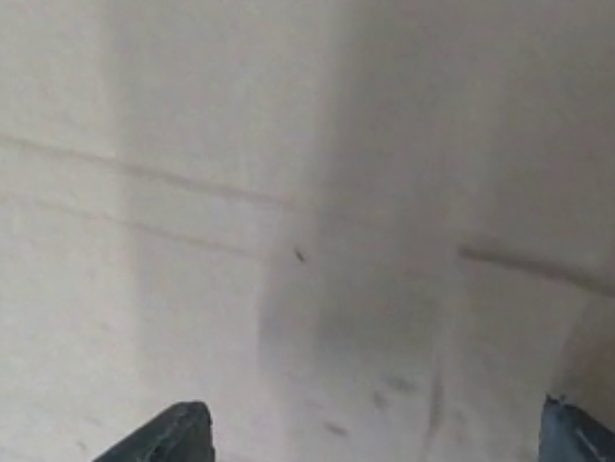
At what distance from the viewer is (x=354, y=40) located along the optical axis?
0.144 meters

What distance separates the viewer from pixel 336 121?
149 millimetres

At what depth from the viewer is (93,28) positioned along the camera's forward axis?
165mm

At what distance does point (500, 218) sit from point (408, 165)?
0.017 metres

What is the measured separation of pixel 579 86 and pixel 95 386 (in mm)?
119

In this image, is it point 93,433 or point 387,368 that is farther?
point 93,433

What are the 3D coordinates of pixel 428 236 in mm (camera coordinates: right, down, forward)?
(20, 1, 149)

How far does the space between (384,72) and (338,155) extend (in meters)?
0.016

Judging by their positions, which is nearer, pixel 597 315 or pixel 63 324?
pixel 597 315

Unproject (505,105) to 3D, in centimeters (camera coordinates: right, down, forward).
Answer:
(3.0, -1.9, 13.6)

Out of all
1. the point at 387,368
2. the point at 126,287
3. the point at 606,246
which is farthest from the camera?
the point at 126,287

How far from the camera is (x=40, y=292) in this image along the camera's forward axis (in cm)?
19.3

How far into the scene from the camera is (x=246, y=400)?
17.7 centimetres

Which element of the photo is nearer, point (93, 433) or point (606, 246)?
point (606, 246)

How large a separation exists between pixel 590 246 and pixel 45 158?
10.4cm

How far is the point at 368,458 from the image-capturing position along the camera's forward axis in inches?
6.66

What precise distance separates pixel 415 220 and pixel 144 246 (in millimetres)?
56

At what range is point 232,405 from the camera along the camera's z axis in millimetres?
180

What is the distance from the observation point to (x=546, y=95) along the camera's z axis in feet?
0.436

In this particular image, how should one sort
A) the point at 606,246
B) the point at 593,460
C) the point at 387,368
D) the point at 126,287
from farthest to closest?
the point at 126,287
the point at 387,368
the point at 606,246
the point at 593,460

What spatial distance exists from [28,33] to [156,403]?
75 millimetres

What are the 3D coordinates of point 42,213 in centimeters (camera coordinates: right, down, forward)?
(-5.2, -0.3, 18.5)

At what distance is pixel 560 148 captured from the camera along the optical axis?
0.134 meters
